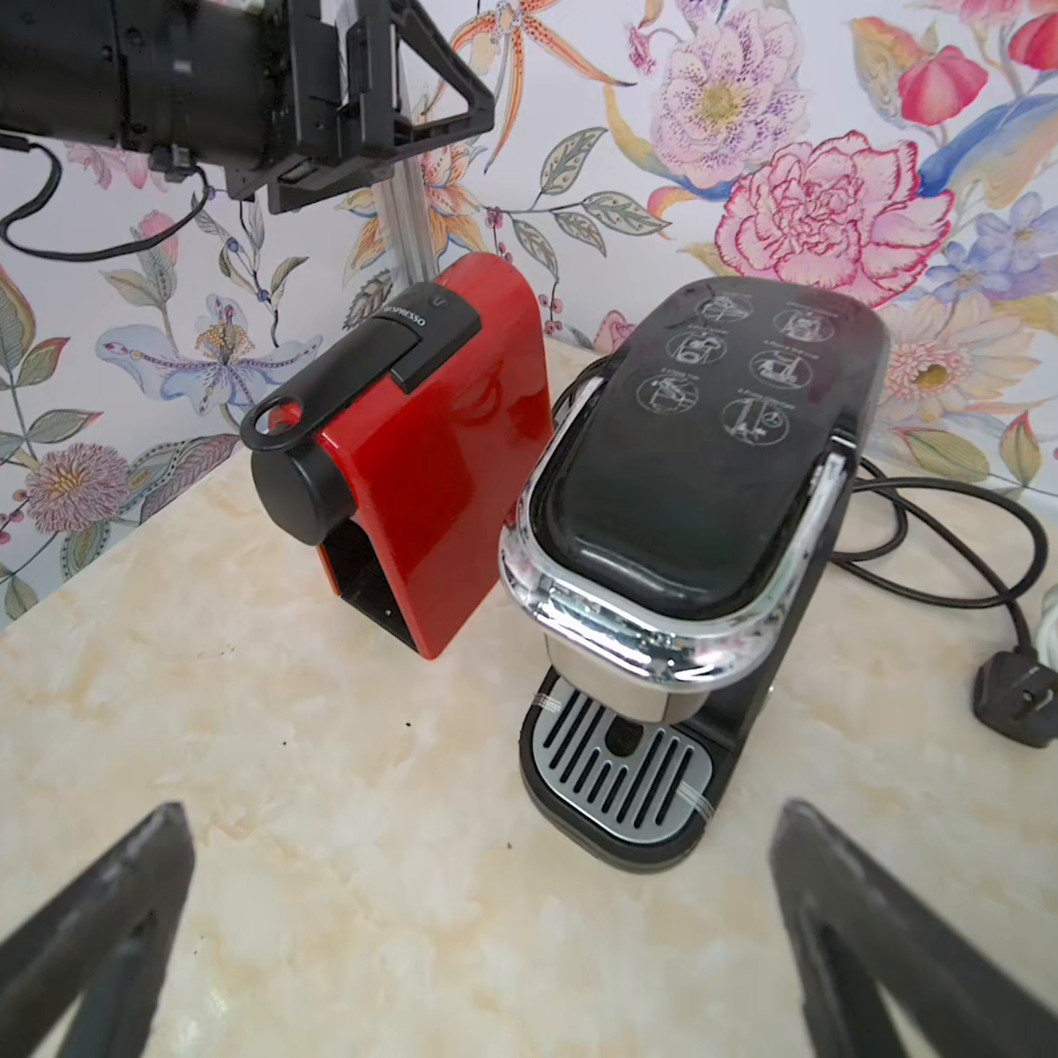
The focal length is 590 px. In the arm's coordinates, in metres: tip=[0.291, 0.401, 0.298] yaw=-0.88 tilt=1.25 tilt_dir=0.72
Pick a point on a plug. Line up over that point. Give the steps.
Plug: pixel (1020, 696)
Where the gripper would land: (545, 1046)
Gap right in the image ~ 0.294 m
Gap up in the image ~ 0.146 m
Image right, in the arm's axes = (cos(yaw), sin(yaw)) = (cos(-0.88), sin(-0.88)) = (0.637, -0.771)
Image up, in the arm's axes = (-sin(yaw), cos(yaw)) = (0.771, 0.637)
Move = gap right * image right + gap up * image up = 0.294 * (0.637, -0.771) + 0.146 * (0.771, 0.637) = (0.300, -0.134) m
Goal = tip + move = (0.291, 0.401) + (0.300, -0.134) = (0.591, 0.267) m
Length of the move = sqrt(0.300**2 + (-0.134)**2) = 0.329 m
Already lined up (within 0.02 m)? 0.329 >= 0.02, so no
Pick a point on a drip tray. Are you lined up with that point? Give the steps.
Drip tray: pixel (626, 769)
Where the gripper would land: (545, 1046)
Gap right in the image ~ 0.057 m
Gap up in the image ~ 0.115 m
Image right, in the arm's axes = (cos(yaw), sin(yaw)) = (cos(-0.88), sin(-0.88)) = (0.637, -0.771)
Image up, in the arm's axes = (-sin(yaw), cos(yaw)) = (0.771, 0.637)
Move = gap right * image right + gap up * image up = 0.057 * (0.637, -0.771) + 0.115 * (0.771, 0.637) = (0.125, 0.029) m
Goal = tip + move = (0.291, 0.401) + (0.125, 0.029) = (0.416, 0.430) m
Length of the move = sqrt(0.125**2 + 0.029**2) = 0.128 m
Lined up (within 0.02 m)? 0.128 >= 0.02, so no
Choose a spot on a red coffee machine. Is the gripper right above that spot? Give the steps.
Red coffee machine: pixel (397, 443)
Where the gripper would land: (545, 1046)
Gap right in the image ~ -0.059 m
Gap up in the image ~ 0.220 m
Image right, in the arm's axes = (cos(yaw), sin(yaw)) = (cos(-0.88), sin(-0.88)) = (0.637, -0.771)
Image up, in the arm's axes = (-sin(yaw), cos(yaw)) = (0.771, 0.637)
Move = gap right * image right + gap up * image up = -0.059 * (0.637, -0.771) + 0.220 * (0.771, 0.637) = (0.132, 0.186) m
Goal = tip + move = (0.291, 0.401) + (0.132, 0.186) = (0.423, 0.587) m
Length of the move = sqrt(0.132**2 + 0.186**2) = 0.228 m
Lined up (within 0.02 m)? 0.228 >= 0.02, so no
